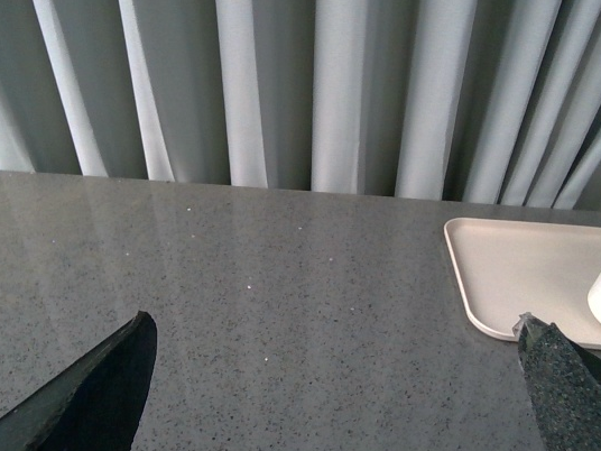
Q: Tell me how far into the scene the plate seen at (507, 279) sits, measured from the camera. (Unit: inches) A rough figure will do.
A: 20 inches.
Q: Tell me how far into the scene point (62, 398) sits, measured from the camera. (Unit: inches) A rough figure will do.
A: 3 inches.
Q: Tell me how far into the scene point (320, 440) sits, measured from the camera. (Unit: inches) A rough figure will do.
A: 13 inches.
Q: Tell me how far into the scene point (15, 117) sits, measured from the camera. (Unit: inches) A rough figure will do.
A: 27 inches.
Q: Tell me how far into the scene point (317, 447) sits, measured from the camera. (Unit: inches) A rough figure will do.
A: 13 inches.
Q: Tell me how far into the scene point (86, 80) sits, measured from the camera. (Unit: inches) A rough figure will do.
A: 25 inches.
